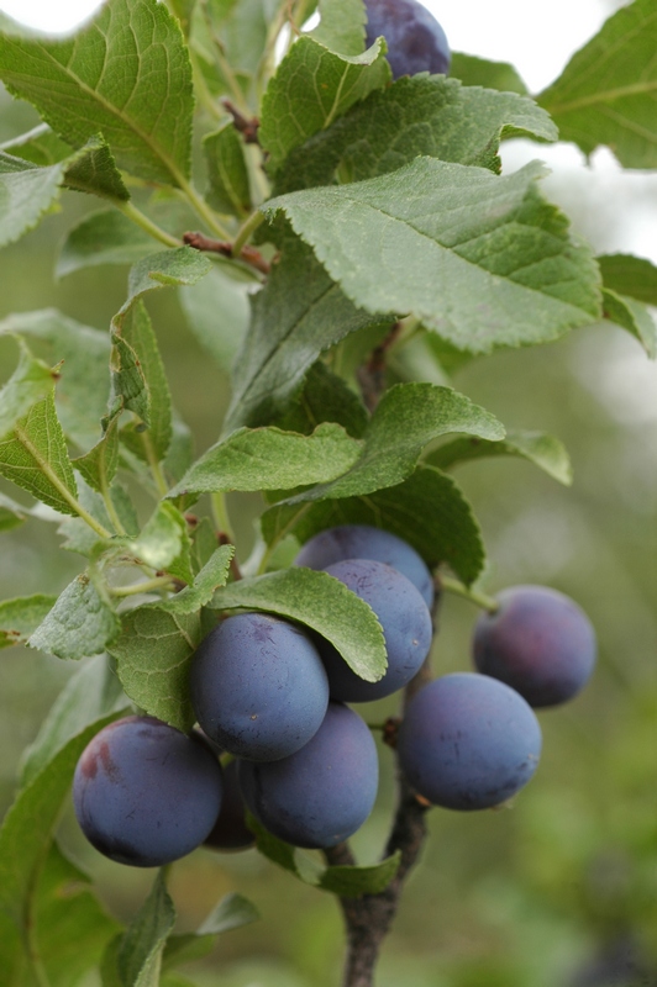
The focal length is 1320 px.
Question: Could you work out the distance between the cluster of plums seen at 315,722 and the spot at 177,818 in cm? Digits only.
Answer: 3.8

Question: Checking: how far is the green leaf seen at 453,252 from my camera right now in cm? Digits only.
Answer: 24.0

Question: Based on this photo, what's the distance between the spot at 150,68 and the green leaf seen at 453,252 in cm? Digits only.
Answer: 8.3

Question: Estimate the true distance between the spot at 110,62 and the spot at 266,706. Answer in cm. Digits only.
Answer: 13.4

Question: Guess how far the cluster of plums is from the lens. Answer in cm. Digits only.
Answer: 26.2

Question: How far from the camera would you say the spot at 266,706 is in cm? Digits only.
Answer: 25.2

Question: Could you estimate how far the spot at 110,62 is from the camera in cm? Digits only.
Answer: 27.1

